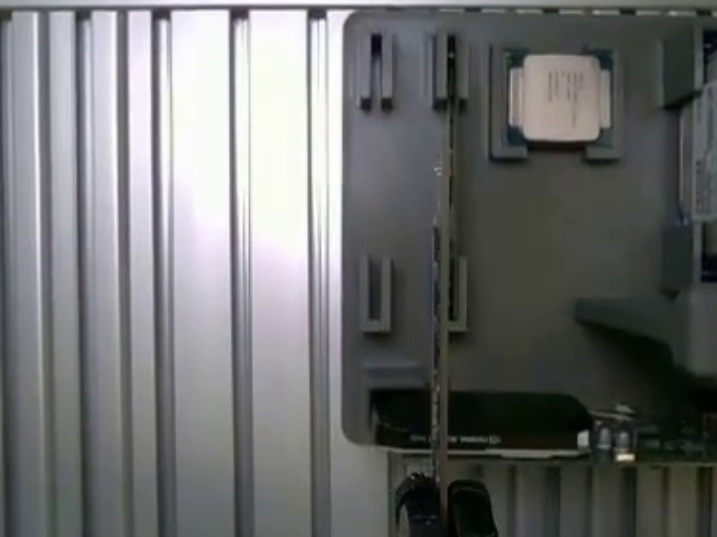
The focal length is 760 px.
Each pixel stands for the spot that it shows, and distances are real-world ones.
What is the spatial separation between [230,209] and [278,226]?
1.01 inches

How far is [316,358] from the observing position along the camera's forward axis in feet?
1.258

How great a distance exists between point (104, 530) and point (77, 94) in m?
0.222

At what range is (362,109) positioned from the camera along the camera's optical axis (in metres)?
0.372

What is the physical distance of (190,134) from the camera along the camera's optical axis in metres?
0.384

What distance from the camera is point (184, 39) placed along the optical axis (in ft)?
1.262

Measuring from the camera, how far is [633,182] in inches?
14.75

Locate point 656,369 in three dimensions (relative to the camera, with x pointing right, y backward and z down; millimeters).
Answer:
(150, -373, 51)

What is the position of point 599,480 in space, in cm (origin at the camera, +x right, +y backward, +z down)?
(12.4, -38.2, 10.9)

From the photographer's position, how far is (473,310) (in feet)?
1.223

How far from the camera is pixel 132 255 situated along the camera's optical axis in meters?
0.383

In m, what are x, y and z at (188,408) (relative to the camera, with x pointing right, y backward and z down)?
(-0.086, -0.382, 0.071)

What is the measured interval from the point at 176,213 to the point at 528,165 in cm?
17.8

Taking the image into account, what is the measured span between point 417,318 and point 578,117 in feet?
0.408

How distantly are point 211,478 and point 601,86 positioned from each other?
0.274m

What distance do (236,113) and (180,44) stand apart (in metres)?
0.044

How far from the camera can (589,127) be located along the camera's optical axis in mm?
361

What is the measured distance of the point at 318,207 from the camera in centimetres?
38.4
